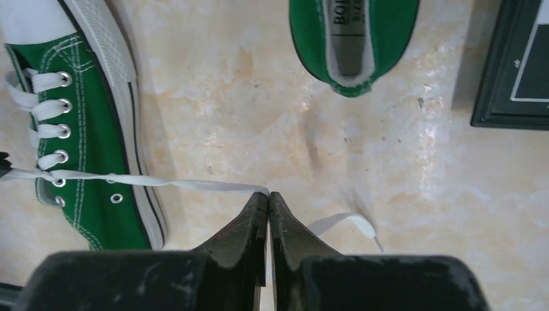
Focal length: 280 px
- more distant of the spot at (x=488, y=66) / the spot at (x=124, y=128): the spot at (x=124, y=128)
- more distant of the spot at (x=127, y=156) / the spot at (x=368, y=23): the spot at (x=127, y=156)
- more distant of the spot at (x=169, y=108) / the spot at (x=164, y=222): the spot at (x=164, y=222)
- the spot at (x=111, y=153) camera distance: 21.2 cm
